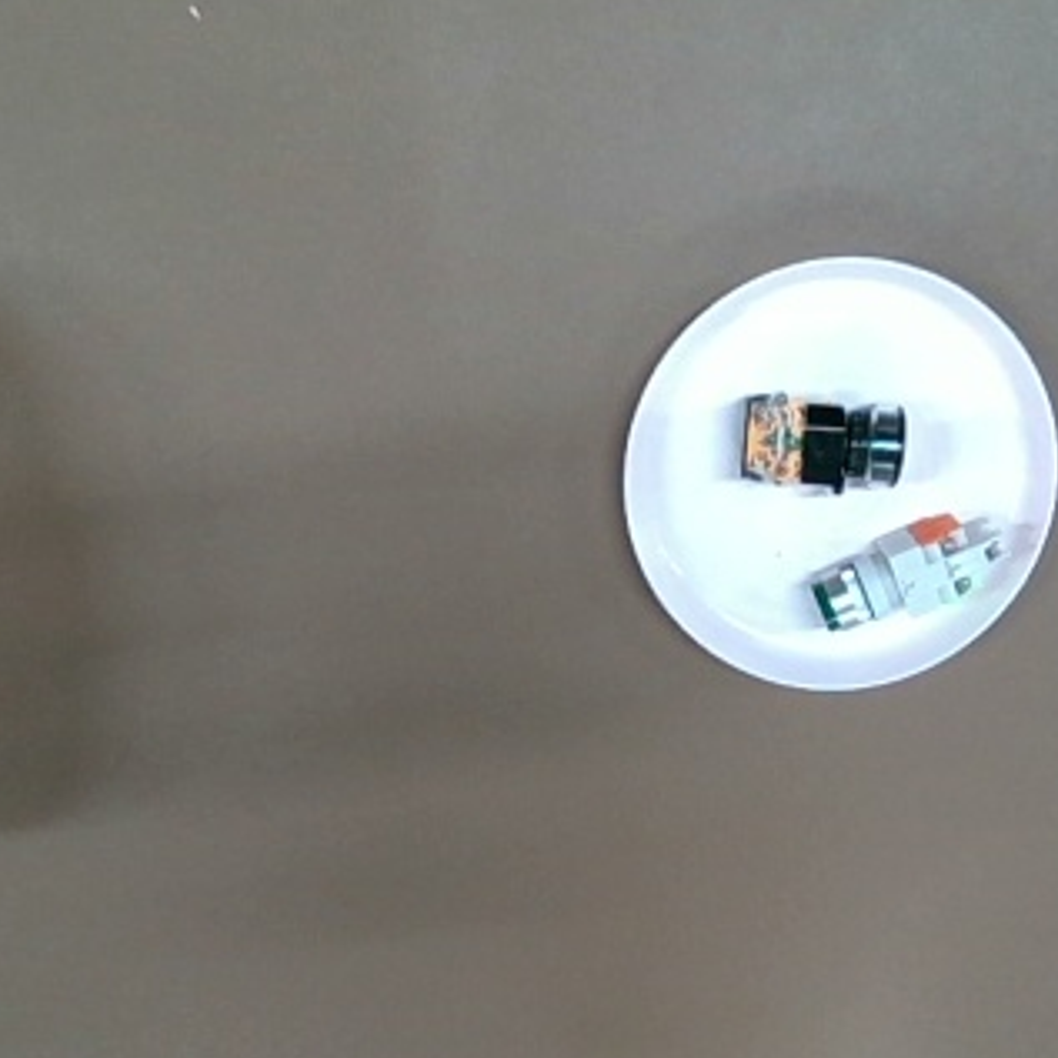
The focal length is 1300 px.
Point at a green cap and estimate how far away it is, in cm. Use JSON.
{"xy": [909, 575], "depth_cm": 55.1}
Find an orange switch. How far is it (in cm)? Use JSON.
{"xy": [816, 445], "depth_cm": 52.9}
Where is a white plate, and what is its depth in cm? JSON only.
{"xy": [689, 535], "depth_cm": 56.7}
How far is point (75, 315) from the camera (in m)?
0.545
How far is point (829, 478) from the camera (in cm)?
53.5
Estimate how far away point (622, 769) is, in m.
0.608
